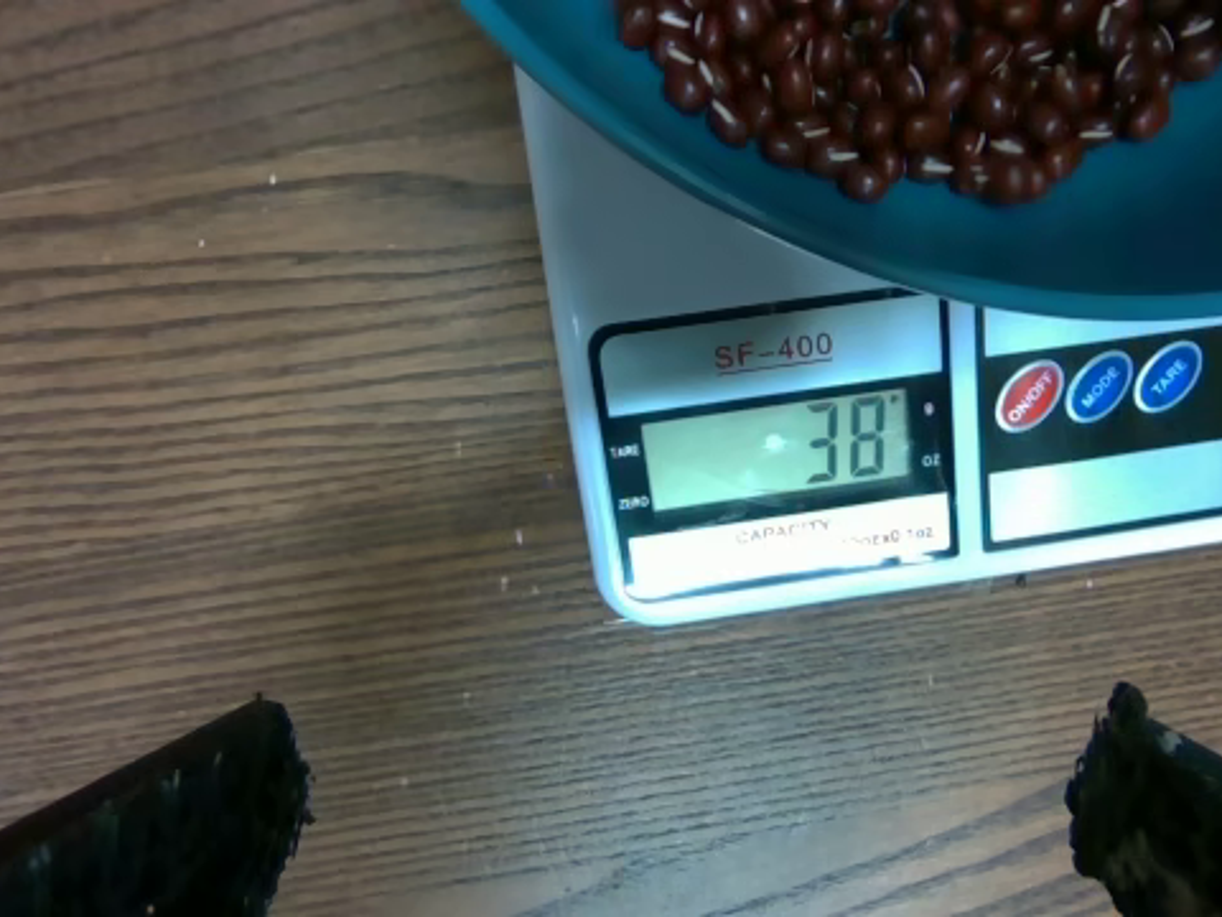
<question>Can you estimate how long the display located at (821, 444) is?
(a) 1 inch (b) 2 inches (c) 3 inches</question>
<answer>b</answer>
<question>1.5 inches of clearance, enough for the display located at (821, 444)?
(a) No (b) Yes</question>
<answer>b</answer>
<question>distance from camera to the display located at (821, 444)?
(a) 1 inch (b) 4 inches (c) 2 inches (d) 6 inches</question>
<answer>d</answer>
